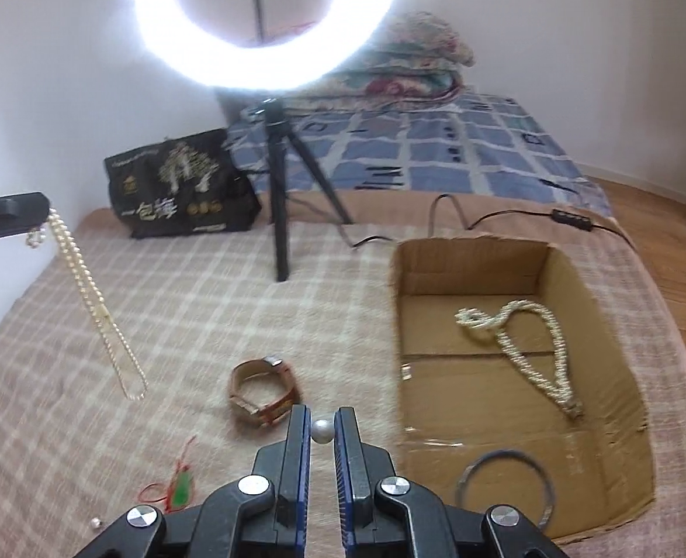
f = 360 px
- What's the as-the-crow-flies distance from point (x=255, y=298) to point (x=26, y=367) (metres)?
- ~0.33 metres
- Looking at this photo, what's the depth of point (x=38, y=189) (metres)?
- Around 0.48 metres.
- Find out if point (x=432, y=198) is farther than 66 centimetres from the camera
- nope
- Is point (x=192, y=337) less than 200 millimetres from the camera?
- nope
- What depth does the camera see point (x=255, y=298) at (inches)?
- 15 inches.
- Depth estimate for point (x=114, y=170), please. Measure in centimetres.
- Point (x=114, y=170) sits about 47 centimetres away.
